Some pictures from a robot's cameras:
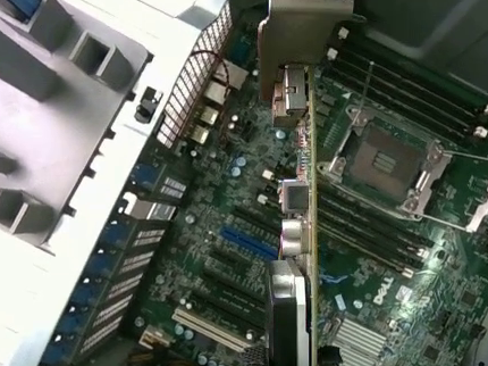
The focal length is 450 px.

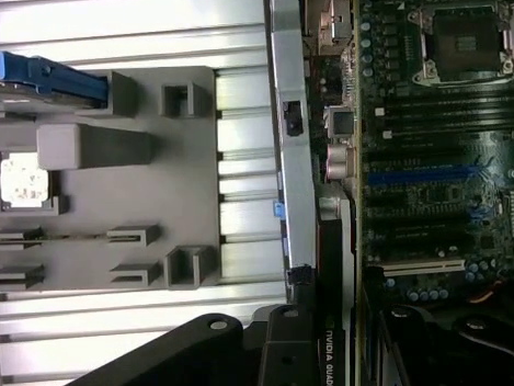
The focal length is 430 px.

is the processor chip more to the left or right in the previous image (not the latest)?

right

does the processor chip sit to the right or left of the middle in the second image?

left

